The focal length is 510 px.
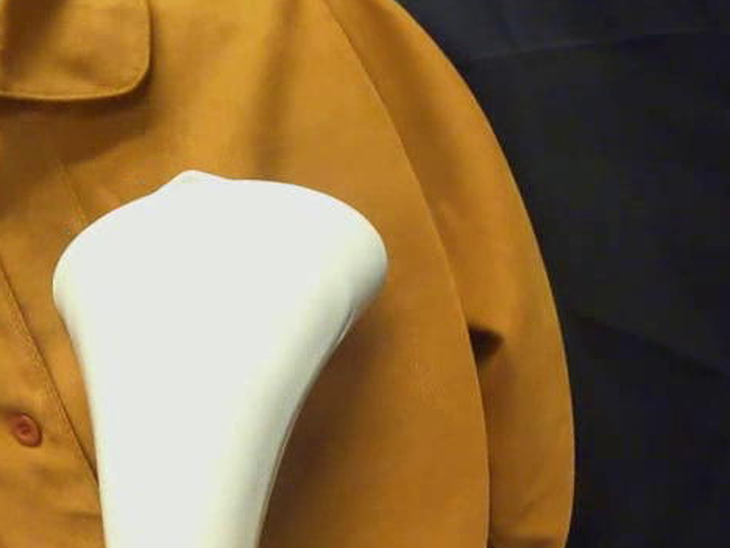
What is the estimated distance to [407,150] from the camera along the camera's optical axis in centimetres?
20.7

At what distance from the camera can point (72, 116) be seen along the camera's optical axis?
159 mm

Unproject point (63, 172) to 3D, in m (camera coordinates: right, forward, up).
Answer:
(-0.107, 0.163, 0.047)

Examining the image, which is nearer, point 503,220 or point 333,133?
point 333,133

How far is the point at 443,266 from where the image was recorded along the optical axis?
0.664 ft

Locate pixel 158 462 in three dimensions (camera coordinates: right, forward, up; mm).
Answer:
(-44, 100, -49)

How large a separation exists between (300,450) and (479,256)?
0.375ft

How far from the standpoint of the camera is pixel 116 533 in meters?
0.094

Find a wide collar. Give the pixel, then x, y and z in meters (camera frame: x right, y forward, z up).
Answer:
(80,27), at (-0.091, 0.146, 0.109)

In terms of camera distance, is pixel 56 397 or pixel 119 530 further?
pixel 56 397

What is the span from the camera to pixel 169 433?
10.3cm

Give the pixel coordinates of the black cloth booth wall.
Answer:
(669,166)

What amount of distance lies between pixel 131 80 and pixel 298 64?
63mm

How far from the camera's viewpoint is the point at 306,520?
0.192 metres

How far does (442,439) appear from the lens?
20.4 cm

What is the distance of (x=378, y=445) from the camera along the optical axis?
0.648 ft

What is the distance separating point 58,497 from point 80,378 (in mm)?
65

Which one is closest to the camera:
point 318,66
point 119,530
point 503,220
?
point 119,530

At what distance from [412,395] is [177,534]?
4.76 inches
